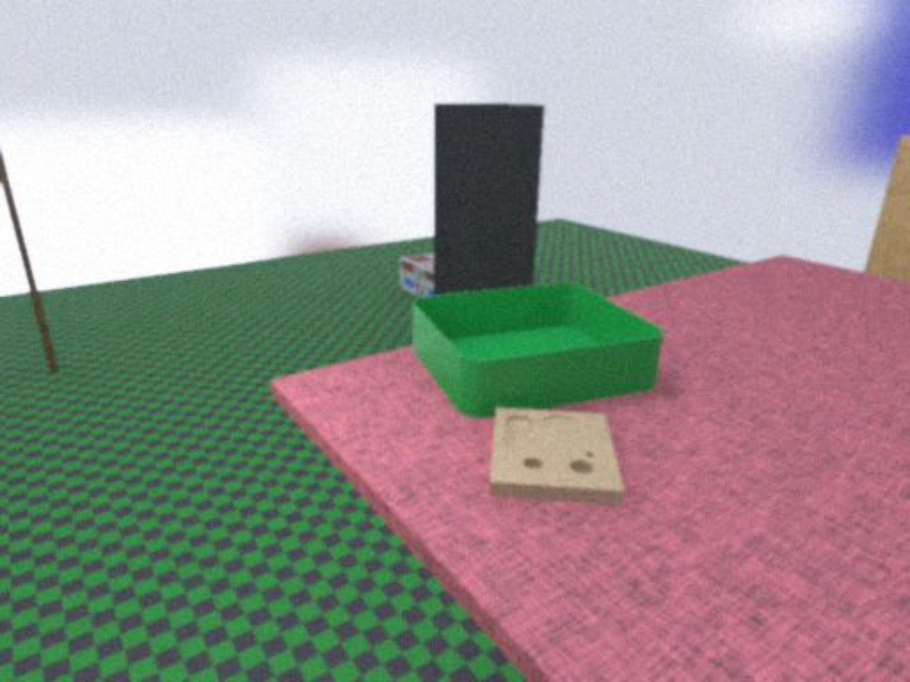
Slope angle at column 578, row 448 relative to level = 1°
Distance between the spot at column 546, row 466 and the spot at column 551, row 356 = 0.190 m
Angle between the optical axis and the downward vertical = 68°
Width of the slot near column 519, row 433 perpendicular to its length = 0.038 m
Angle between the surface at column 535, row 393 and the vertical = 0°
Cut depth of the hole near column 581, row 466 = 0.014 m
